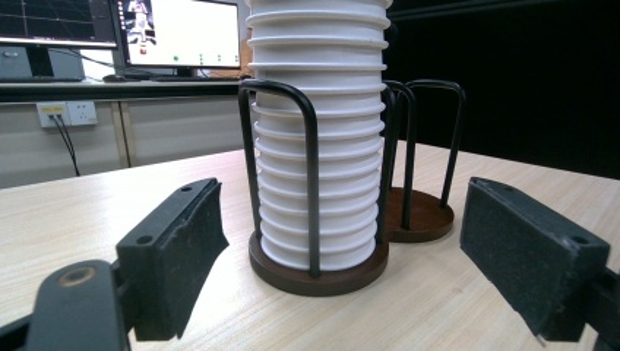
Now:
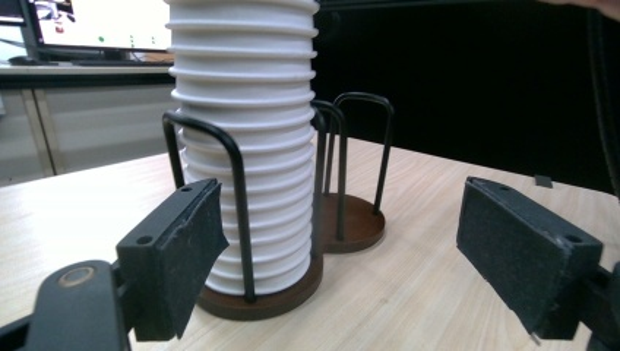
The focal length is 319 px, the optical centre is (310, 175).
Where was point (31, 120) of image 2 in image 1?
[116, 129]
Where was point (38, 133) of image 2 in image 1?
[121, 141]
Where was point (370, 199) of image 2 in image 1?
[437, 195]
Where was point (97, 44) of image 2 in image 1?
[172, 63]
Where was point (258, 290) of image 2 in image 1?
[323, 266]
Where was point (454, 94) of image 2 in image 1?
[525, 100]
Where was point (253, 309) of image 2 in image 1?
[318, 284]
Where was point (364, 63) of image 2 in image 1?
[424, 72]
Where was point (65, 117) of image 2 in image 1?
[142, 127]
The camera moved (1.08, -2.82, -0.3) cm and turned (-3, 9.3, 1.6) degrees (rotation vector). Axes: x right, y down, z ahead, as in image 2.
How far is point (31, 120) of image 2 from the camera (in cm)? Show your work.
Same point in image 1: (116, 129)
Lens distortion: small
Corrected for the turn = (116, 129) rotated by (3, -9.3, -1.6) degrees = (32, 112)
Disparity in y = 112 - 120 = -8 px, too small to triangulate
Estimated depth ~ 117.0 cm
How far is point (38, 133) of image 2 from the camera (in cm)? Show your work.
Same point in image 1: (121, 141)
Lens distortion: small
Corrected for the turn = (121, 141) rotated by (3, -9.3, -1.6) degrees = (40, 125)
Disparity in y = 125 - 133 = -8 px, too small to triangulate
Estimated depth ~ 119.3 cm
